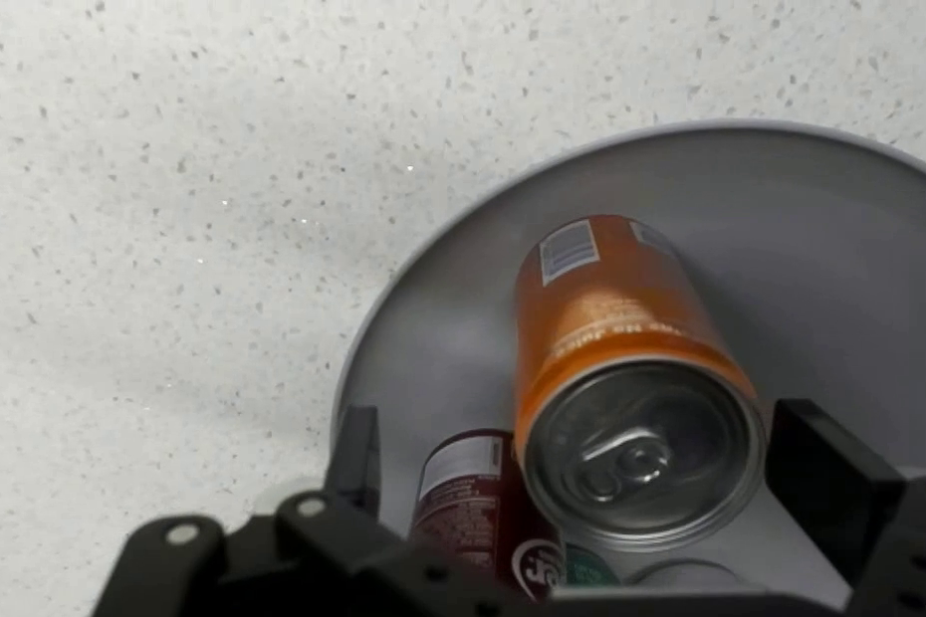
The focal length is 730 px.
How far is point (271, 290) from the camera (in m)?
0.27
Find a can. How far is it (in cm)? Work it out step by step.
Position in the image: (641, 441)
Edge pixels: (516, 420), (726, 350)
Span in the image = √((726 - 516)² + (420 - 350)²) = 221 px
Real span ≈ 4.9 cm
Depth = focal length · real span / span in the image = 730 · 4.9 / 221 = 16.2 cm
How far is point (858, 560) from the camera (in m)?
0.13
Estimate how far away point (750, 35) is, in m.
0.22
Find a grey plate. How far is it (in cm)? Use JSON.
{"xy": [866, 277], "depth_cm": 24.7}
